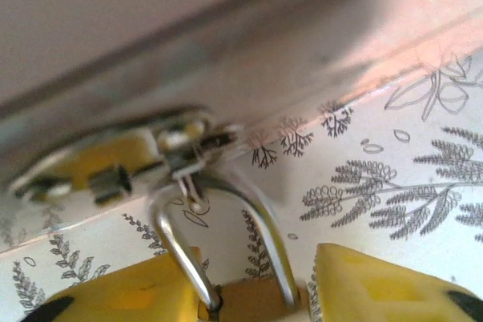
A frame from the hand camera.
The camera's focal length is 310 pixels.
Input: How far ahead of the fingertips is the wallpaper, measured along the gripper's pointing direction? Answer in a sentence.
Output: To be level with the wallpaper, the gripper must still advance 0.7 inches.
Input: Which way should you move, and how far in each direction, so you point directly at the wallpaper? Answer in a sentence.
Output: You point straight at the wallpaper after moving 1.8 inches to the right and 0.7 inches up.
